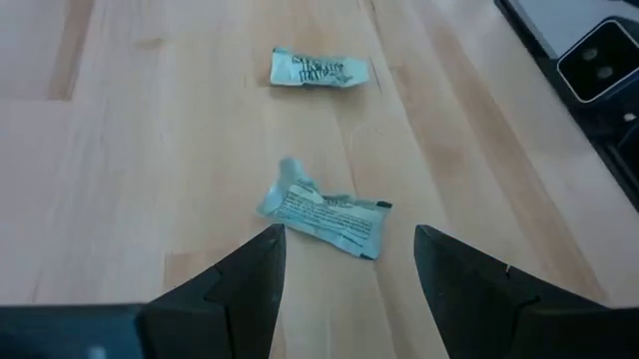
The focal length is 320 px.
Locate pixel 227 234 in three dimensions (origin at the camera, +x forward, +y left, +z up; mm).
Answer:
(136, 40, -22)

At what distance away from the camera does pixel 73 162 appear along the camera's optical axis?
5.37 inches

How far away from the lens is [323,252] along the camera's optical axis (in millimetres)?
142

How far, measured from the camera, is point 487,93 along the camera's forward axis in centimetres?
22.6

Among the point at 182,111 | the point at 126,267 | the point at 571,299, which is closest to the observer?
the point at 571,299

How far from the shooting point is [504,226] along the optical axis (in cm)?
17.2

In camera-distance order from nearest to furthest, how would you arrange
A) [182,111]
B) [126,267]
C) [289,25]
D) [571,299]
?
[571,299], [126,267], [182,111], [289,25]

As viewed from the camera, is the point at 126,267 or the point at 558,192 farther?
the point at 558,192

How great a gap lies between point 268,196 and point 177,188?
0.04m

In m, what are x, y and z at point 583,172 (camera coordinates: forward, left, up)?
(0.209, -0.170, 0.007)

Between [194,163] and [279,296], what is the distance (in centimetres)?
8.3

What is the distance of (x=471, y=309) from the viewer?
0.07 meters

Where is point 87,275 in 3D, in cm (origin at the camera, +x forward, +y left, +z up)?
(11.7, 8.6, -3.4)

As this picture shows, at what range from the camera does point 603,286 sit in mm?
168

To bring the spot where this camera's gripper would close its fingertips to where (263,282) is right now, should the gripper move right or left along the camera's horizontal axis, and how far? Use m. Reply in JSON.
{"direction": "left", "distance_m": 0.024}

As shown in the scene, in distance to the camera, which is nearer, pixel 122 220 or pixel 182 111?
pixel 122 220

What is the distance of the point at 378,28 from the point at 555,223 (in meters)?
0.17

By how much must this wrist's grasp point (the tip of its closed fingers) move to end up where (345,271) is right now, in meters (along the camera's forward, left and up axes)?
(0.031, 0.000, -0.020)

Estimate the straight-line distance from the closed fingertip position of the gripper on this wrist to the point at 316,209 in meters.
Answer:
0.04

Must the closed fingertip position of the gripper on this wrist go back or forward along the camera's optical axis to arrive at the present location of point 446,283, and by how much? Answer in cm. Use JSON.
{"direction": "back", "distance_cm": 2.5}

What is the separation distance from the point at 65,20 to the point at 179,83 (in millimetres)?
73

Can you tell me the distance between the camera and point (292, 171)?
14.7cm

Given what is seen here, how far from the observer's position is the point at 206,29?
19.4 cm

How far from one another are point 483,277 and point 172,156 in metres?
0.13

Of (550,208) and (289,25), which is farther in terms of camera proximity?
(289,25)

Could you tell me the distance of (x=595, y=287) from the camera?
167mm
